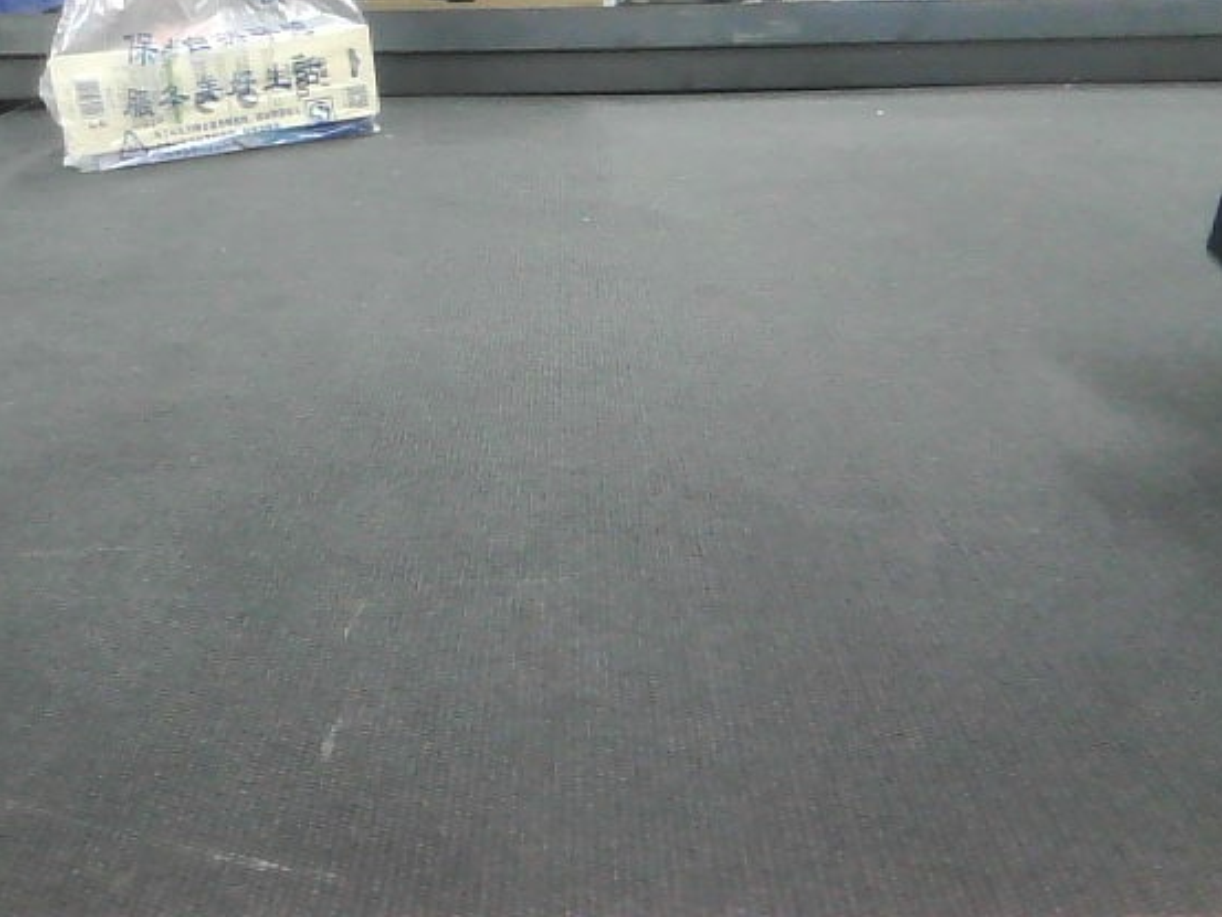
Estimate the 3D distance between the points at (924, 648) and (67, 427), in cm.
32.1
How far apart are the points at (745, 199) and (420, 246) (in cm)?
22.0
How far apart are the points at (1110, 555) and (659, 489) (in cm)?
14.0
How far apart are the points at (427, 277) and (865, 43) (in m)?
0.615
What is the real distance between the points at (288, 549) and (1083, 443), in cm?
28.1
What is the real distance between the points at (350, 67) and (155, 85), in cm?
15.1
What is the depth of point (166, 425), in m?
0.415
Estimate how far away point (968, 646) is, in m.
0.291
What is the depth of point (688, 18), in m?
1.004
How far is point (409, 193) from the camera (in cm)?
73.1
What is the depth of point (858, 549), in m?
0.336
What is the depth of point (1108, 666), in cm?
28.1
